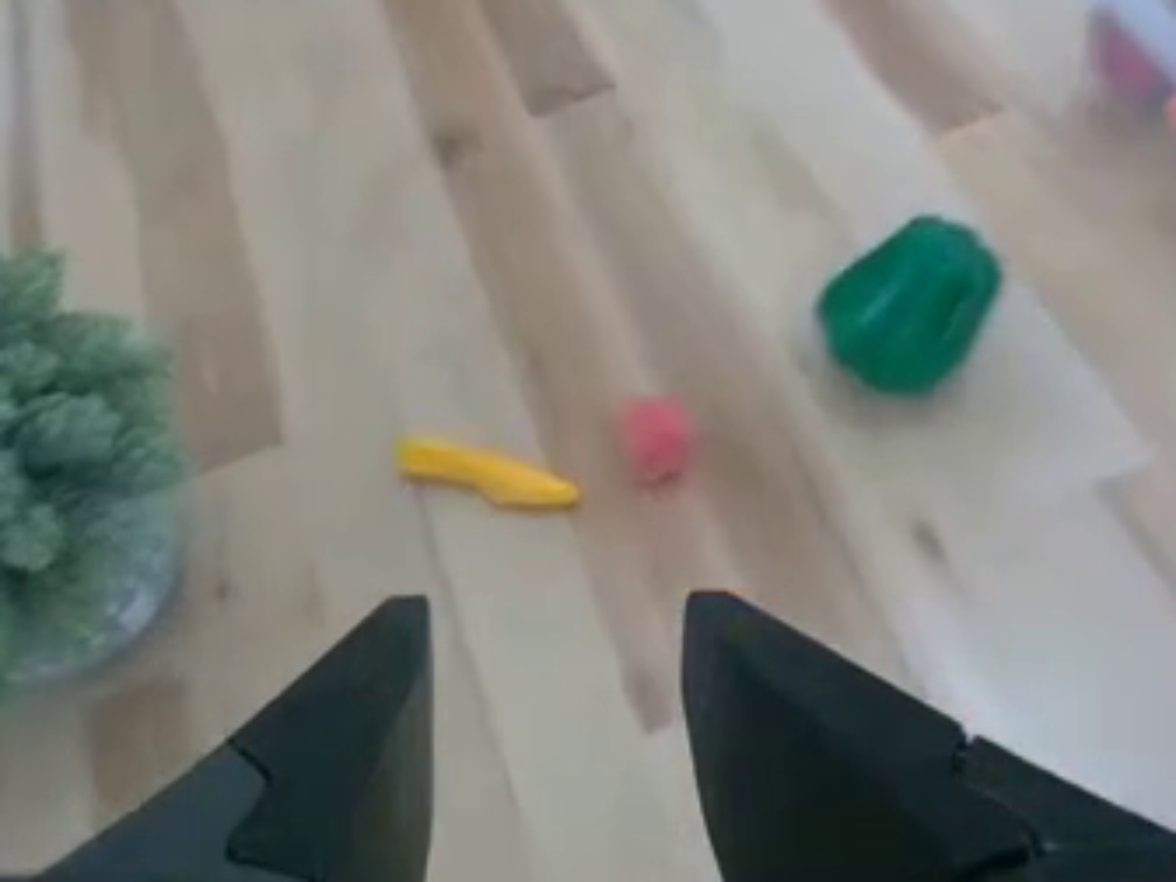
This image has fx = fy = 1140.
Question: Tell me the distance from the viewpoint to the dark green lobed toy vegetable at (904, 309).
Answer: 34.6 cm

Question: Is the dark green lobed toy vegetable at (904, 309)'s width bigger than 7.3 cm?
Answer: nope

